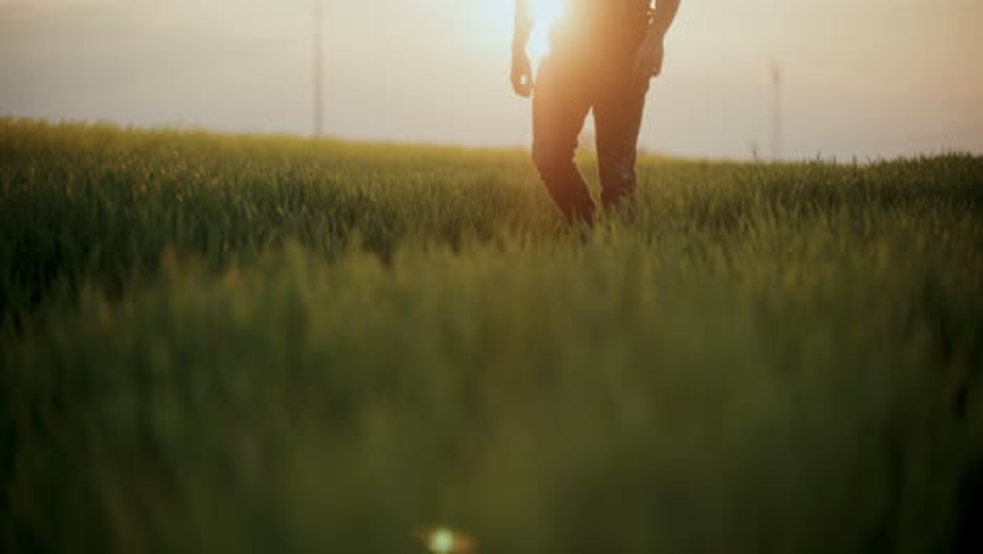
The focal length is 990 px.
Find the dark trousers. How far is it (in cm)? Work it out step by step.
Pixel: (568, 116)
Edges: (582, 221), (593, 49)
Apparent size = sqrt((593 - 582)**2 + (221 - 49)**2) = 172 px
Actual size ~ 75.0 cm
Distance = focal length * actual size / apparent size = 990 * 75.0 / 172 = 431.7 cm
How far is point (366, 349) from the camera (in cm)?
213.5
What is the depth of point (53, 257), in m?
3.268
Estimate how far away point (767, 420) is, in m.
1.857
